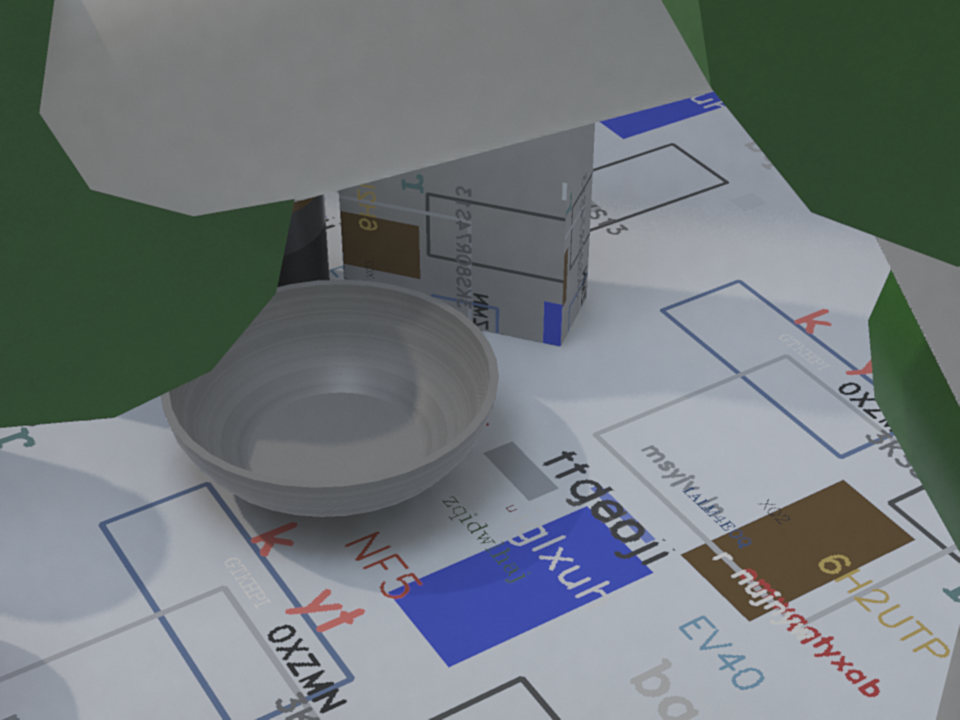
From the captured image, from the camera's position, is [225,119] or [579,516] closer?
[225,119]

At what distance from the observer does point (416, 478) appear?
1.776 feet

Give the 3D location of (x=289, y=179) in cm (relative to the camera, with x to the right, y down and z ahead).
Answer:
(-3.0, -2.9, 26.6)

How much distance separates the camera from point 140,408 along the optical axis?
0.62m

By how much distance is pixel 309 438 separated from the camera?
1.967 feet

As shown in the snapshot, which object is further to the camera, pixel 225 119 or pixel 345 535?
pixel 345 535

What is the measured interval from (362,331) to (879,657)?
224 millimetres

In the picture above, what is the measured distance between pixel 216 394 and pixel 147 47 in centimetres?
35.9

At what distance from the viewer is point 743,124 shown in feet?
0.57

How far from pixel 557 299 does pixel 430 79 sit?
16.05 inches

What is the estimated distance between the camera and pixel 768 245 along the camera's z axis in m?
0.71

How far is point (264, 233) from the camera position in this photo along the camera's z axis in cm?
28.9

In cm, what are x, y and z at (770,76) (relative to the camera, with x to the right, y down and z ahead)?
(3.0, -2.9, 17.1)

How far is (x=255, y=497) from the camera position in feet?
1.78

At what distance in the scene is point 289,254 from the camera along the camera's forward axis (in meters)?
0.63

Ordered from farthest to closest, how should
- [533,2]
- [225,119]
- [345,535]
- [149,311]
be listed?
[345,535] → [149,311] → [225,119] → [533,2]

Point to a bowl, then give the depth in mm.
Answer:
(339, 399), 617 mm

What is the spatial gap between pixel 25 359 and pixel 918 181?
0.17 m
